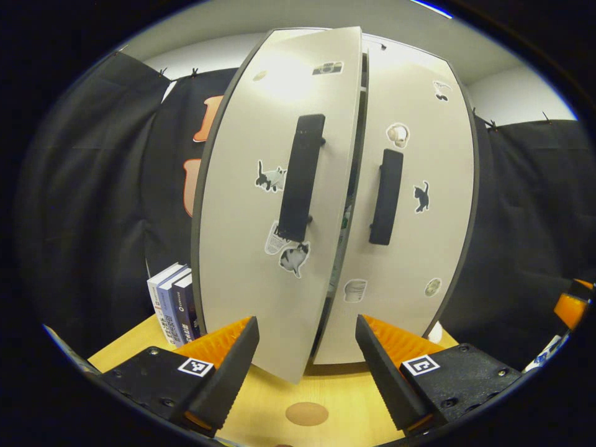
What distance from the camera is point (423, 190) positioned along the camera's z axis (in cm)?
25.6

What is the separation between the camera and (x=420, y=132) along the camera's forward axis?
24.2 centimetres

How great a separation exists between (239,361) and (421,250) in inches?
11.72

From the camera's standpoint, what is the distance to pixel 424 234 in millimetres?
266

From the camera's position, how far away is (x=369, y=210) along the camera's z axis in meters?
0.257

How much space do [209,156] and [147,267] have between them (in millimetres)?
931

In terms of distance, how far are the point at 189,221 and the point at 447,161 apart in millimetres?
983

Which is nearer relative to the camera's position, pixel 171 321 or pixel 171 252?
pixel 171 321

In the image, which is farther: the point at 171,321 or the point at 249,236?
the point at 171,321

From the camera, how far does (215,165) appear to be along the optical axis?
11.49 inches

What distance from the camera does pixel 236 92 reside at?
0.894 feet

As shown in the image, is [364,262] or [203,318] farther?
[203,318]

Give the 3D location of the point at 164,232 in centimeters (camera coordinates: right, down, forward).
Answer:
(-68.1, 4.9, 84.9)

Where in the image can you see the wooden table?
[341,404]

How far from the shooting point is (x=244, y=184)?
0.925ft

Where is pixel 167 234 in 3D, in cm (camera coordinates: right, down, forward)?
(-66.3, 6.3, 85.4)

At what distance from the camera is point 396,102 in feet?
0.771

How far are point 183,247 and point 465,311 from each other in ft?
4.255
